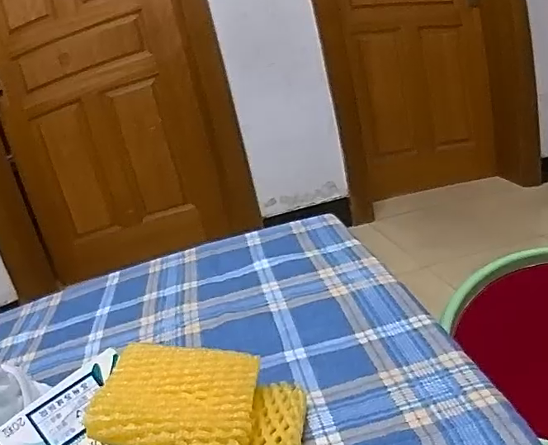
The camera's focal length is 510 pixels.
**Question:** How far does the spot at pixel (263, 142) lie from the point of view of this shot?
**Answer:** ~6.2 feet

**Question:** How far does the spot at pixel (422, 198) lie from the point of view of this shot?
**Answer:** ~7.3 feet

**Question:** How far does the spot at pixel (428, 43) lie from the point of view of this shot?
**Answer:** ~7.0 feet

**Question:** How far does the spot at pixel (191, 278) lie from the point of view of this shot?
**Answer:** ~1.5 feet

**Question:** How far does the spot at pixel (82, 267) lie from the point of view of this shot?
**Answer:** ~6.9 feet

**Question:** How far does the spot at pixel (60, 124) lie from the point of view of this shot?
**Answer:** ~6.3 feet

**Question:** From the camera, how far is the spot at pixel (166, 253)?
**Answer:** ~7.0 feet

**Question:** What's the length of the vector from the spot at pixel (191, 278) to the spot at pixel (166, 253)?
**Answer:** ~5.6 feet

